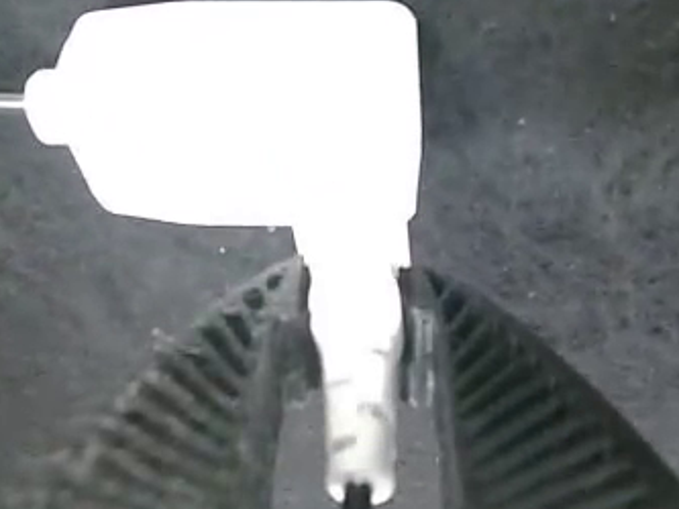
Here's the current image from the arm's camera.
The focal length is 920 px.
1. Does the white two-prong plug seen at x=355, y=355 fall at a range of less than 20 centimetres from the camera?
yep
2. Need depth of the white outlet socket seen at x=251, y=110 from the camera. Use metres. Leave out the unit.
0.13
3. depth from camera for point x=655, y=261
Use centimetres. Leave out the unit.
16
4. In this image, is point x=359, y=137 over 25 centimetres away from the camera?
nope
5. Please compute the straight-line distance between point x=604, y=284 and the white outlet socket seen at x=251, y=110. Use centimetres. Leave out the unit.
8
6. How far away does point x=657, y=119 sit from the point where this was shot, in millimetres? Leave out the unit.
138
